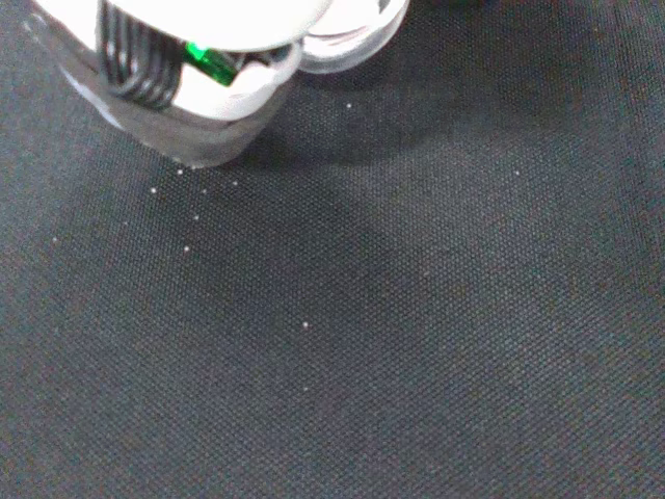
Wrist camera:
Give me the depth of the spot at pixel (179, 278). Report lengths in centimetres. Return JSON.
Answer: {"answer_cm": 11.6}
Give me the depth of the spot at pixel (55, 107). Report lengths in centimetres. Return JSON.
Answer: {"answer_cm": 13.4}
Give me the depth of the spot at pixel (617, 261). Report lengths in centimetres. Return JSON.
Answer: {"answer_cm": 11.5}
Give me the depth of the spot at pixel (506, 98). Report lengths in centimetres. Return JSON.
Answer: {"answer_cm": 13.1}
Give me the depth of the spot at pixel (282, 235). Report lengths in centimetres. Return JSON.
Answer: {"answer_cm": 11.9}
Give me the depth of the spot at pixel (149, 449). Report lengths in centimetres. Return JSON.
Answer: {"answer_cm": 10.4}
